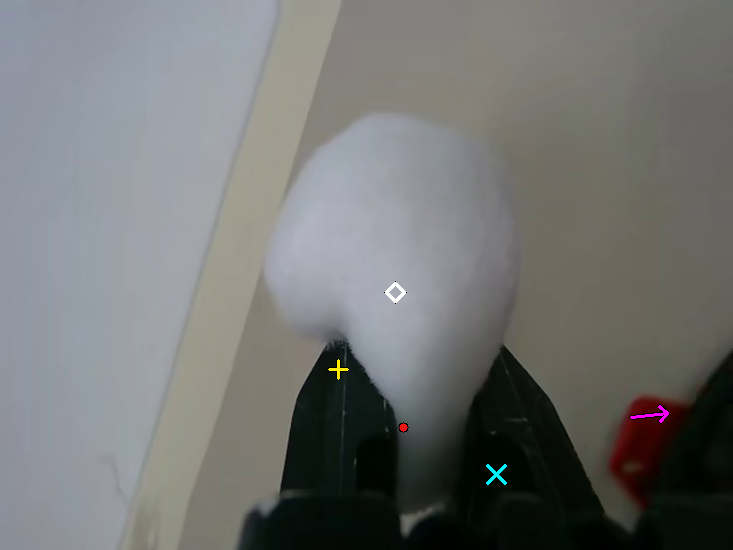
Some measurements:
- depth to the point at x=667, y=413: 10.0 cm
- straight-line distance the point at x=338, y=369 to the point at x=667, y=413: 8.1 cm
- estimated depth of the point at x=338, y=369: 6.6 cm
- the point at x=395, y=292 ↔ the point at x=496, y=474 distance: 2.8 cm
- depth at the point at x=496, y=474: 6.0 cm
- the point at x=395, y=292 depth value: 6.2 cm
